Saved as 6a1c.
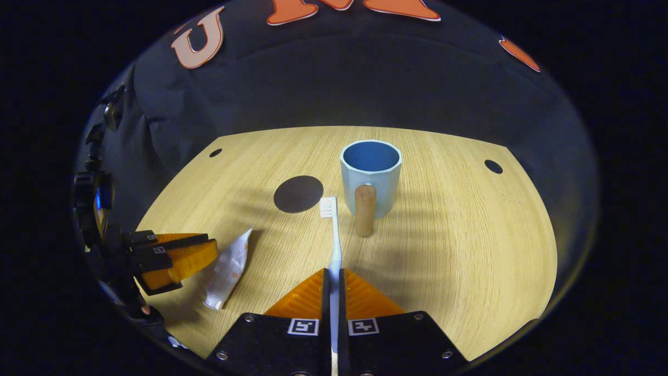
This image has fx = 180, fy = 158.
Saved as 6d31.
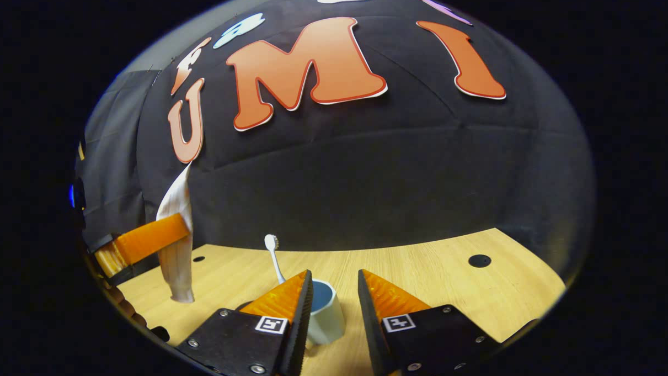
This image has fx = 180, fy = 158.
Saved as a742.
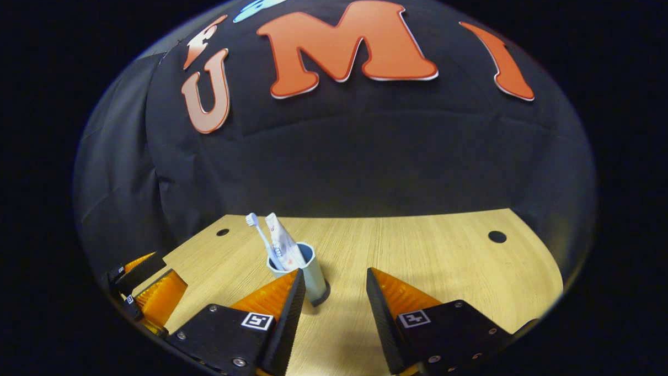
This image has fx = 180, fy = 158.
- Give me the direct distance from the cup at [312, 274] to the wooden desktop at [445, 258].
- Close to 10.7 in.
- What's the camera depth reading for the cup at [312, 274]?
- 8.7 in, roughly.
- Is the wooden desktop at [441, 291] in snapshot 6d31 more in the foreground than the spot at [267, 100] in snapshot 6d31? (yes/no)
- Yes.
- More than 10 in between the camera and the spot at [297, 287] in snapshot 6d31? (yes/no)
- No.
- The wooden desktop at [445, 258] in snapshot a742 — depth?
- Roughly 11.3 in from the viewpoint.
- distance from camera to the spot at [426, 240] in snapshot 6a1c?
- That's 9.1 in.
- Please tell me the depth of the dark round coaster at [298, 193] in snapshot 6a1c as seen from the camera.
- 13.4 in or so.
